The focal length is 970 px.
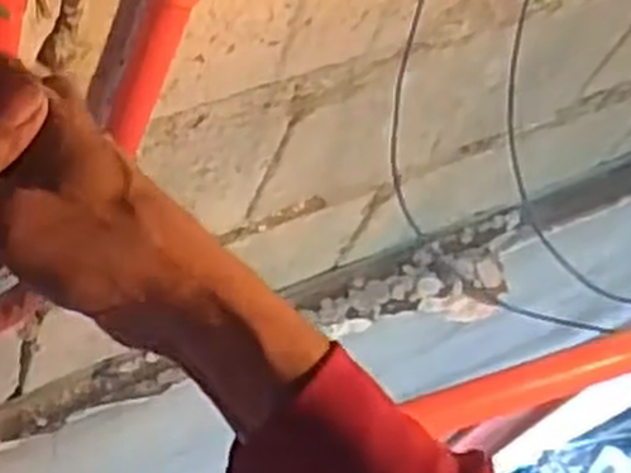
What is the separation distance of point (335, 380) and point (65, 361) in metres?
0.72

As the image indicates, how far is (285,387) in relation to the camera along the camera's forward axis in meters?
0.34

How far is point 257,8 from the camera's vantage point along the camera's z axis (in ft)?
2.13

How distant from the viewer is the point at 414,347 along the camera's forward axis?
5.663 ft

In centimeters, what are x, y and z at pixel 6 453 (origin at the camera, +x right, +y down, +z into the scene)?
(-34.0, 24.3, 104.0)

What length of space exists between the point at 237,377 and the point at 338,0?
41.4 centimetres

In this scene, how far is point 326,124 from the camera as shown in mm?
864

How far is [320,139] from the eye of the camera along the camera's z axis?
883 millimetres

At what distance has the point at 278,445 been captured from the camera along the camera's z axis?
0.35 m

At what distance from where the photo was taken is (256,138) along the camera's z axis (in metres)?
0.81

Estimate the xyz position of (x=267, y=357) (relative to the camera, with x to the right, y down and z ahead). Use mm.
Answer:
(-18, 41, 340)

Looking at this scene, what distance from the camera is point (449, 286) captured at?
1276mm

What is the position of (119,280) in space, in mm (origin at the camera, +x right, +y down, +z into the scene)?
(-68, 16, 332)

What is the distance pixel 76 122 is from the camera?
1.187 feet
